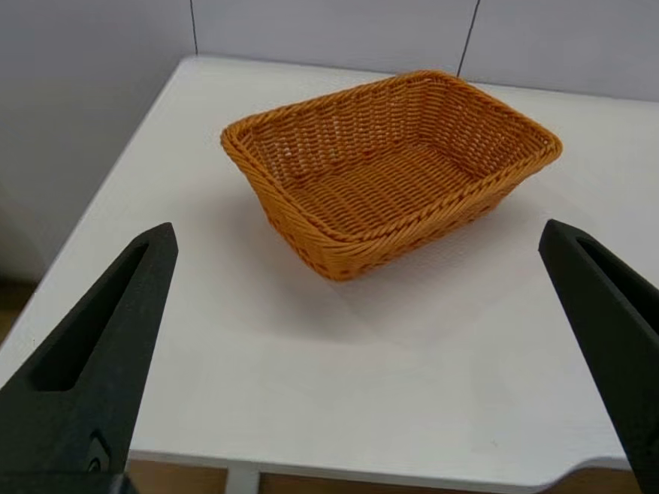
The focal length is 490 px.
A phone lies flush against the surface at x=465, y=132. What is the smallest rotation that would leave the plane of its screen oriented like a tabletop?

roughly 79°

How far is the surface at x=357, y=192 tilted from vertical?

roughly 88°

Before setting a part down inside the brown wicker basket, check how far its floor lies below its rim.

roughly 8.4 centimeters

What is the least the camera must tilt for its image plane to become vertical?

roughly 45°

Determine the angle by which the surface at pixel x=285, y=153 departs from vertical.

roughly 14°

